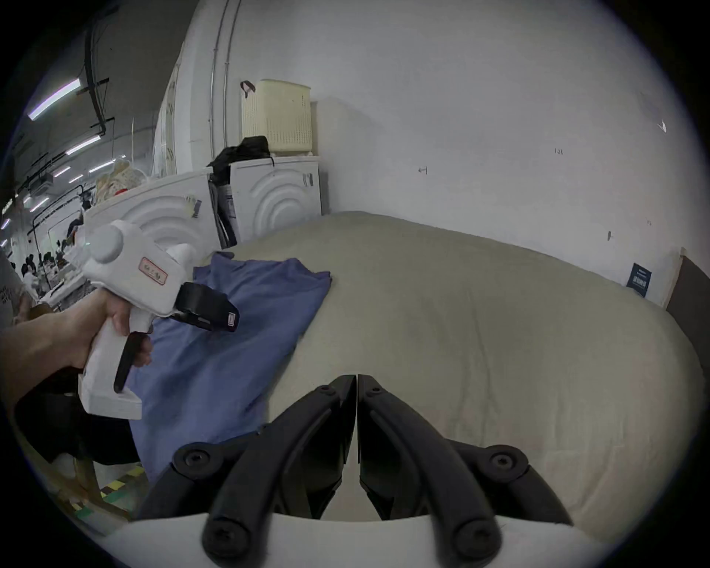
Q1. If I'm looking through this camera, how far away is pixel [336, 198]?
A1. 49.6 inches.

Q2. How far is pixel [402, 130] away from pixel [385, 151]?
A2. 5.9 inches.

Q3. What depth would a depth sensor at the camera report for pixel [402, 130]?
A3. 33.1 inches.

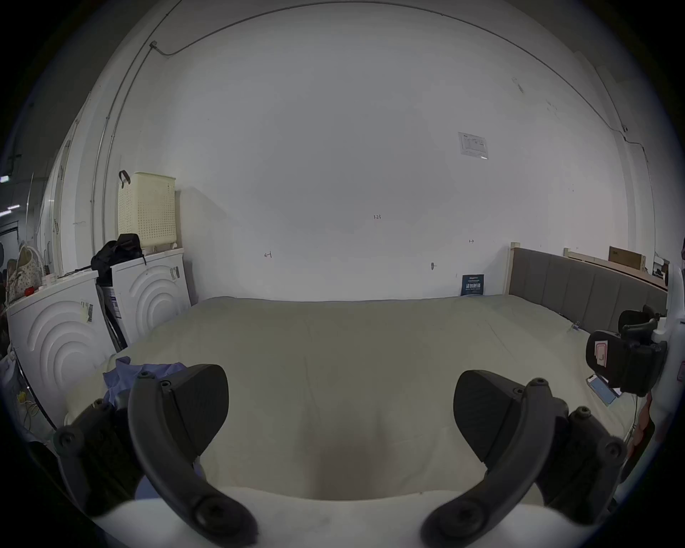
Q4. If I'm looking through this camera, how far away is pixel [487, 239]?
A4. 42.1 inches.

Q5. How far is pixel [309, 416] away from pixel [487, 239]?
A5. 52.2 inches.

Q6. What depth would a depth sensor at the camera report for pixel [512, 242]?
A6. 41.6 inches.

